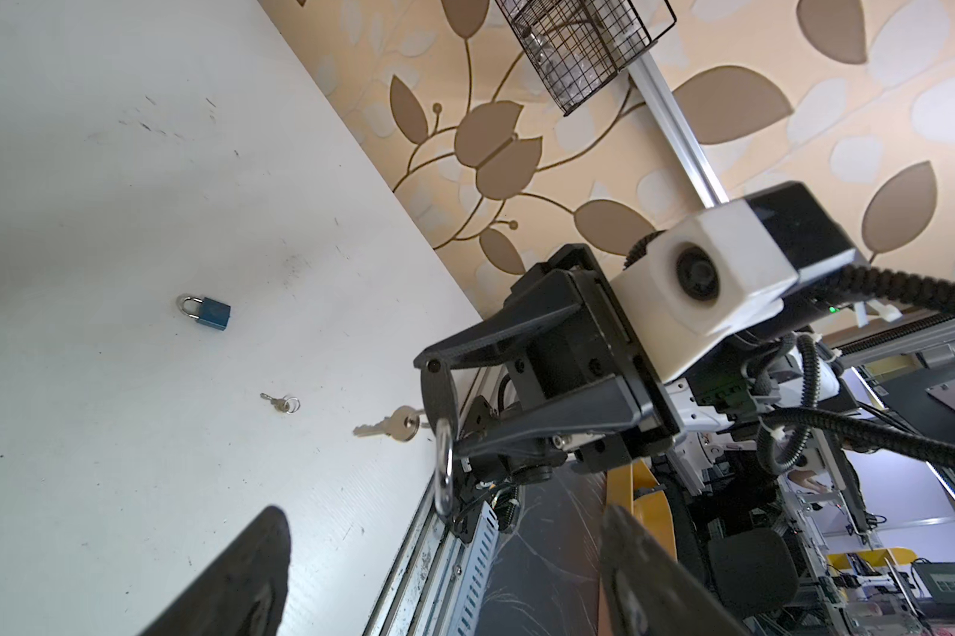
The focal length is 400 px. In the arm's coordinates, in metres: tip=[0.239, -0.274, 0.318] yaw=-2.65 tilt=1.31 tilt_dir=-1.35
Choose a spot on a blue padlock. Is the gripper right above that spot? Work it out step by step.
Blue padlock: at (209, 312)
Where the gripper would land: (98, 635)
Error right in the picture ≈ -0.023 m (measured in the arm's xy plane; from this camera angle, the point appears right of the landing spot)
Error up in the picture ≈ 0.222 m
Picture right, in the arm's axes = (cos(yaw), sin(yaw)) = (cos(-2.65), sin(-2.65)) = (-0.882, -0.472)
Picture up, in the arm's axes = (-sin(yaw), cos(yaw)) = (0.472, -0.882)
Move = error right × picture right + error up × picture up = -0.023 × (-0.882, -0.472) + 0.222 × (0.472, -0.882) = (0.125, -0.185) m
New position = tip + move = (0.239, -0.274) + (0.125, -0.185) = (0.364, -0.459) m
Distance to move = √(0.125² + (-0.185)²) = 0.223 m
Lined up (within 0.02 m)? 0.223 ≥ 0.02, so no
